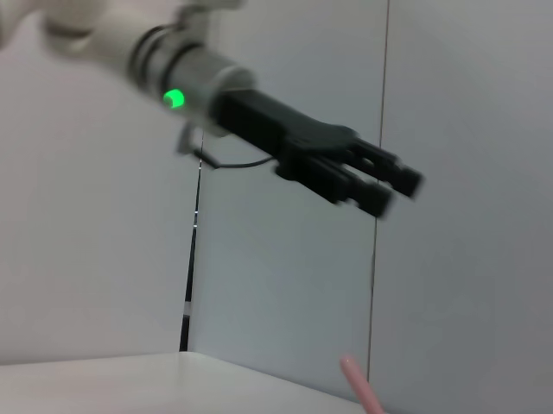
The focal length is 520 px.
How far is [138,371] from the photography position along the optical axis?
2.537 ft

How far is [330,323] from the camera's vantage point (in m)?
0.749

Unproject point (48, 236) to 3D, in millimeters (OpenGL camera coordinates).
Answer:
(-349, -43, -788)

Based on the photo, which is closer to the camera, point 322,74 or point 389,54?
point 389,54

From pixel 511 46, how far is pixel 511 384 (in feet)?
1.247

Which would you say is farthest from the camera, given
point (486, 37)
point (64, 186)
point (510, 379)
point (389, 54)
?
point (64, 186)

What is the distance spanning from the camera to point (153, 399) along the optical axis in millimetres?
630

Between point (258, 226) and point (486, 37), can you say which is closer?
point (486, 37)

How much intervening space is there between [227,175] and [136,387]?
0.406 m

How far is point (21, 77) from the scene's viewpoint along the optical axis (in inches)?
30.02

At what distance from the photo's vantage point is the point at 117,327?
865 millimetres

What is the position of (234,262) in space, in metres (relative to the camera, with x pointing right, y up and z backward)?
(-0.083, -0.095, -0.908)

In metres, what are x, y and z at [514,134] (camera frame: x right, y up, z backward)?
(0.262, 0.084, -0.596)

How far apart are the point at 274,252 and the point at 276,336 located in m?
0.133

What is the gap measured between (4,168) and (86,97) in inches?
6.61

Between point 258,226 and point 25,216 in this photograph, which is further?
point 258,226

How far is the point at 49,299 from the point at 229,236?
0.300 metres

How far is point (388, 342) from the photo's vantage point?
68.1cm

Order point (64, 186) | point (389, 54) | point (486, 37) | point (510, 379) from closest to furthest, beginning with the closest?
1. point (510, 379)
2. point (486, 37)
3. point (389, 54)
4. point (64, 186)

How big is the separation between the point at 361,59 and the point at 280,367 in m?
0.480

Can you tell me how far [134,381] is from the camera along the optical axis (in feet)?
2.320

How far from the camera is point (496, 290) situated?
592mm

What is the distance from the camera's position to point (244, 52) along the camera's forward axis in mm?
954
